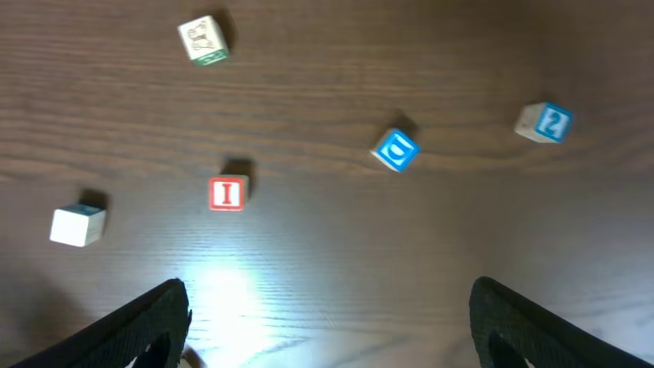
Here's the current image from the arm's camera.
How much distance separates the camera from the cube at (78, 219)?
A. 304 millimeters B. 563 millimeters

A. 304 millimeters

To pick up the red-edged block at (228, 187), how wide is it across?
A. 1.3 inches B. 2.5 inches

A. 1.3 inches

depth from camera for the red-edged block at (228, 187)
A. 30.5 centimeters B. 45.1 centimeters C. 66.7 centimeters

A. 30.5 centimeters

